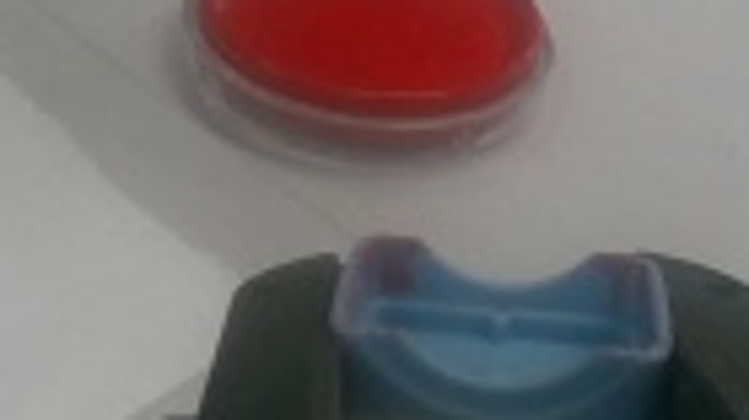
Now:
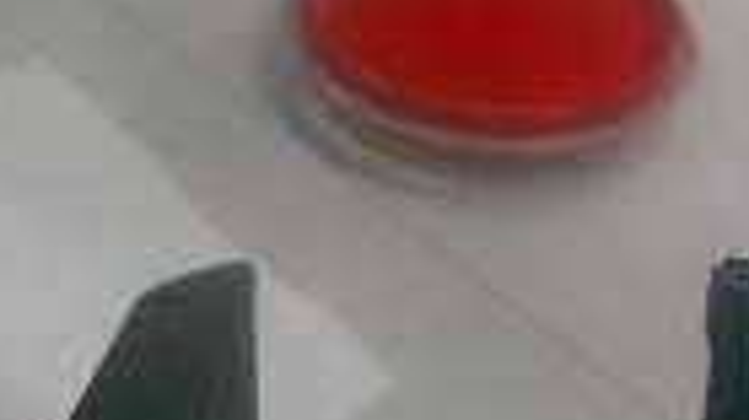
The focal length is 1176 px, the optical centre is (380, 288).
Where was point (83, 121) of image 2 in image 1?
[1, 99]
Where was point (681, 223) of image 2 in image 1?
[536, 196]
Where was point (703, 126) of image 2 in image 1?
[560, 118]
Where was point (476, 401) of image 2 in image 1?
hidden
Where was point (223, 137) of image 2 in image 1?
[130, 116]
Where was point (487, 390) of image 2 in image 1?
hidden
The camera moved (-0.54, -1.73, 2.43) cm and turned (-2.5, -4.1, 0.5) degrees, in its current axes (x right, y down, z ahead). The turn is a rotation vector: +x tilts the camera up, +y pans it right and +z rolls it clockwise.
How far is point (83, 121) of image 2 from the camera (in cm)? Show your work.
Match in image 1: (1, 99)
Lens distortion: small
Corrected for the turn = (1, 99) rotated by (2.5, 4.1, -0.5) degrees = (88, 53)
Disparity in y = 53 - 121 = -68 px
Pixels from centre = 53 - 288 = -235 px
Depth = (focal length · move down - pixels from centre · move ahead) / disparity = (1176 · (-1.73) - (-235) · 2.43) / (-68) = (-2034.48 - (-571.05)) / (-68) = -1463.43 / (-68) = 21.5 cm
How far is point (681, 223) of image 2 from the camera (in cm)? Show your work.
Match in image 1: (536, 196)
Lens distortion: small
Corrected for the turn = (536, 196) rotated by (2.5, 4.1, -0.5) degrees = (622, 141)
Disparity in y = 141 - 223 = -82 px
Pixels from centre = 141 - 288 = -147 px
Depth = (focal length · move down - pixels from centre · move ahead) / disparity = (1176 · (-1.73) - (-147) · 2.43) / (-82) = (-2034.48 - (-357.21)) / (-82) = -1677.27 / (-82) = 20.5 cm
